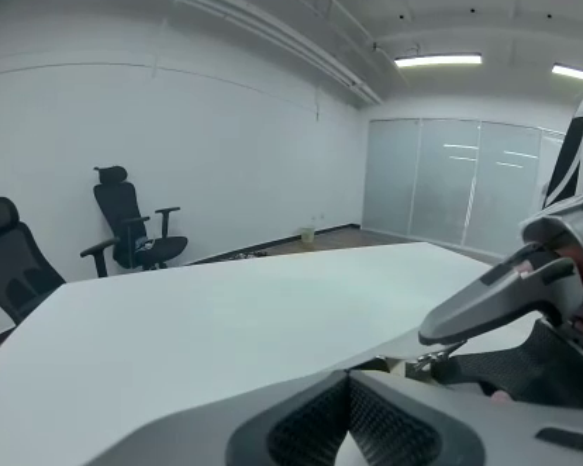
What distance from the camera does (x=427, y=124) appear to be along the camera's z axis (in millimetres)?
3225

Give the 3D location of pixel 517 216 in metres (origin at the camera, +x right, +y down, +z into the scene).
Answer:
(3.594, -0.467, 2.286)

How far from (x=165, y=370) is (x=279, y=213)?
3.063 meters

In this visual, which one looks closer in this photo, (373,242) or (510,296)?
(510,296)

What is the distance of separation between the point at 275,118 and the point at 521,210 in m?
4.052

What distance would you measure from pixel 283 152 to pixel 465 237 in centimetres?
336.7

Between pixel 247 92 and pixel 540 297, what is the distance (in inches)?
119.82

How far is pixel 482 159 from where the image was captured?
263.2 cm

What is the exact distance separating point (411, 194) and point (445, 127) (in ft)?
4.574

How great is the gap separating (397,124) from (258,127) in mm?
2681

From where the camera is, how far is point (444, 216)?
3245mm

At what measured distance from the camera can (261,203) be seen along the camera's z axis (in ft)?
9.654

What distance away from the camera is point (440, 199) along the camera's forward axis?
3.264m

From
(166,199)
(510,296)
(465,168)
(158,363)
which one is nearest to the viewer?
(510,296)

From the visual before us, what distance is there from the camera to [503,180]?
2.420m

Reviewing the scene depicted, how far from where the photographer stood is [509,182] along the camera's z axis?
2351mm

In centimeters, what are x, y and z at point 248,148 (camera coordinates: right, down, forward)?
(-54.3, -103.6, 265.7)

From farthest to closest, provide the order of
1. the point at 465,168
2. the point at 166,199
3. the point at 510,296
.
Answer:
the point at 465,168
the point at 166,199
the point at 510,296

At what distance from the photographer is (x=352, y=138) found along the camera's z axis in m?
4.078

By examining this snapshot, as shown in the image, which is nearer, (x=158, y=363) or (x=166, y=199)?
(x=158, y=363)

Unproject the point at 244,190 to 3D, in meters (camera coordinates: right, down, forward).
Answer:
(-0.587, -0.526, 2.729)

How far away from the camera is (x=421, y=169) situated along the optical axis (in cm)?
343.9

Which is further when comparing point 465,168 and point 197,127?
point 465,168
